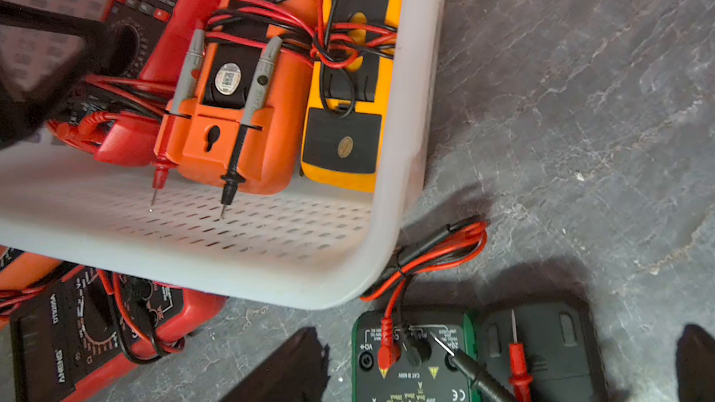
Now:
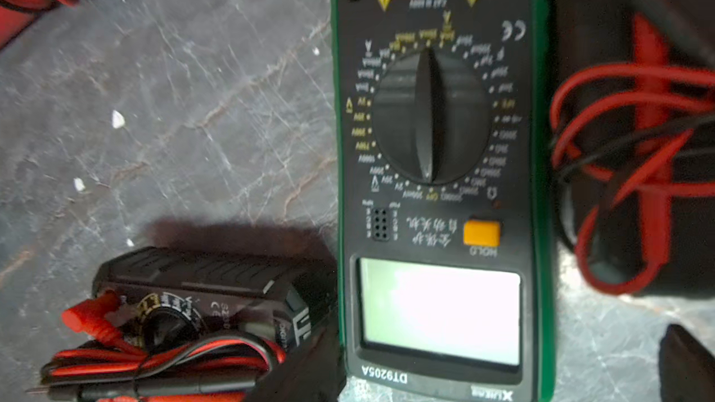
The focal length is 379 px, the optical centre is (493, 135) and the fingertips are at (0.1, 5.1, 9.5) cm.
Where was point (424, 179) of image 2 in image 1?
out of view
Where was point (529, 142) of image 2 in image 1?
out of view
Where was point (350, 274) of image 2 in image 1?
out of view
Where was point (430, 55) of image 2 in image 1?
out of view
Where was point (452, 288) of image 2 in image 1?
out of view
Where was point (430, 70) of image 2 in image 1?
out of view
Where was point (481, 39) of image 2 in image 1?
[440, 400]
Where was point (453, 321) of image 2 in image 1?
out of view
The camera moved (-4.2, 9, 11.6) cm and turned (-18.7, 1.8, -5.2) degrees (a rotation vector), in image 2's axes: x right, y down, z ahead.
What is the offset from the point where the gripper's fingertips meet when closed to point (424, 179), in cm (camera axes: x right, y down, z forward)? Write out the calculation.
Same point in image 1: out of view, so can't triangulate
Estimated depth ≈ 13.5 cm
Right of the camera ≈ -2.5 cm
Down from the camera ≈ 1.4 cm
From the fingertips = (right, down, depth) - fingertips = (-2.5, 1.4, 13.5) - (0.1, 5.1, 9.5) = (-2.6, -3.7, 4.0) cm
Would closing now pinch that exact spot? no
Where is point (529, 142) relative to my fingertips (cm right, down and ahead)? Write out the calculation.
Same point in image 1: out of view, so can't triangulate
Estimated depth ≈ 12.7 cm
Right of the camera = (x - centre x) × depth / focal length = (529 - 493) × 12.7 / 379 = 1.2 cm
Down from the camera = (y - centre y) × depth / focal length = (142 - 135) × 12.7 / 379 = 0.2 cm
From the fingertips = (right, down, depth) - fingertips = (1.2, 0.2, 12.7) - (0.1, 5.1, 9.5) = (1.1, -4.9, 3.2) cm
Would closing now pinch that exact spot? no
